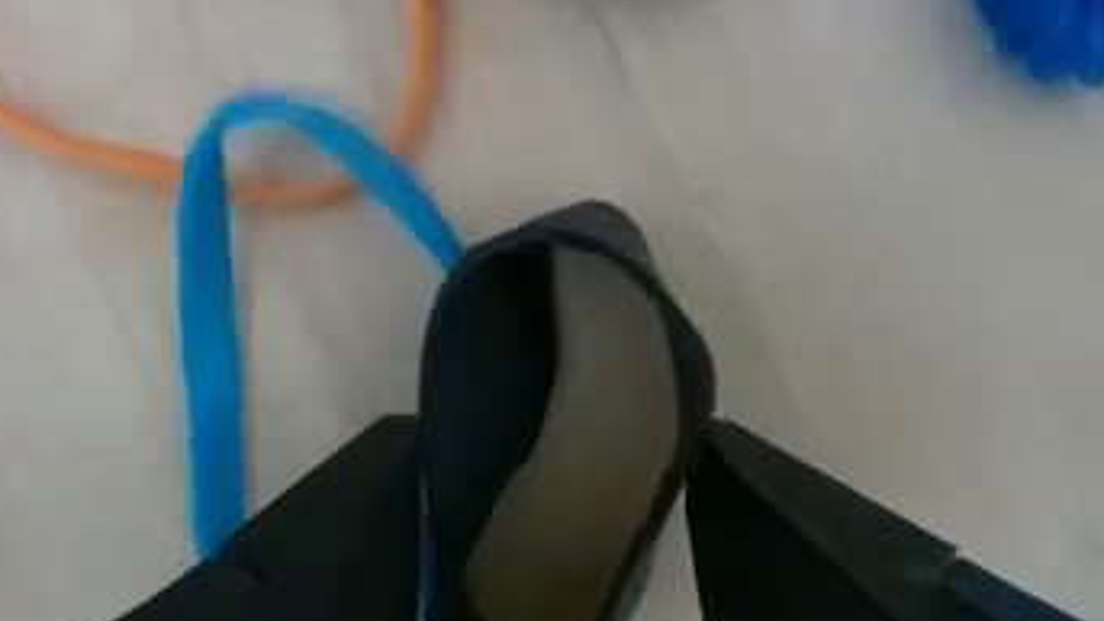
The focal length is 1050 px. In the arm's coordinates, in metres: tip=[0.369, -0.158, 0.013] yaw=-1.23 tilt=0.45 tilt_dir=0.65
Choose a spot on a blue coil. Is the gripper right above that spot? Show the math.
Blue coil: at (1066, 17)
Where the gripper would land: (546, 461)
Gap right in the image ≈ 0.053 m
Gap up in the image ≈ 0.045 m
Image right, in the arm's axes = (cos(yaw), sin(yaw)) = (cos(-1.23), sin(-1.23)) = (0.334, -0.942)
Image up, in the arm's axes = (-sin(yaw), cos(yaw)) = (0.942, 0.334)
Move = gap right × image right + gap up × image up = 0.053 × (0.334, -0.942) + 0.045 × (0.942, 0.334) = (0.060, -0.035) m
Target = tip + move = (0.369, -0.158) + (0.060, -0.035) = (0.429, -0.193) m
Length of the move = √(0.060² + (-0.035)²) = 0.069 m
Lined up (within 0.02 m)? 0.069 ≥ 0.02, so no
